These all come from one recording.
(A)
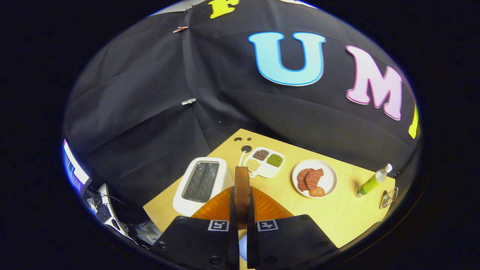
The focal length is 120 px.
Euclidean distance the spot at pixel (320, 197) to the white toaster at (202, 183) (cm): 39.6
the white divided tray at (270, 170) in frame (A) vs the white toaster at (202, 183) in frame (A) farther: white divided tray
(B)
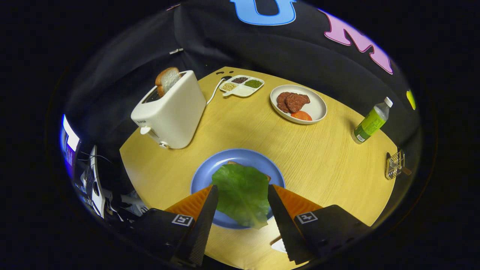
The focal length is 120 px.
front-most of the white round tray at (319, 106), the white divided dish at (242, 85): white round tray
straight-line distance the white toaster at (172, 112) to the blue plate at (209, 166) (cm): 16.7
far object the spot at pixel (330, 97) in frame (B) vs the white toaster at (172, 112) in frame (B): spot at pixel (330, 97) in frame (B)
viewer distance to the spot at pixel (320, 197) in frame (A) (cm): 32.8
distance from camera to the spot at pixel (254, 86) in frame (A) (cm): 56.8
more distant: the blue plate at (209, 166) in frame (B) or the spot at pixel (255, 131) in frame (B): spot at pixel (255, 131) in frame (B)
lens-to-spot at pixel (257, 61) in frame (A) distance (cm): 45.0
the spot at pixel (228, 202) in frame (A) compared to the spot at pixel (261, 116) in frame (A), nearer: spot at pixel (228, 202) in frame (A)
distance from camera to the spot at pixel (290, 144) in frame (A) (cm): 66.4
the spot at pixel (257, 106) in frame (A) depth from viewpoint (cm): 64.8
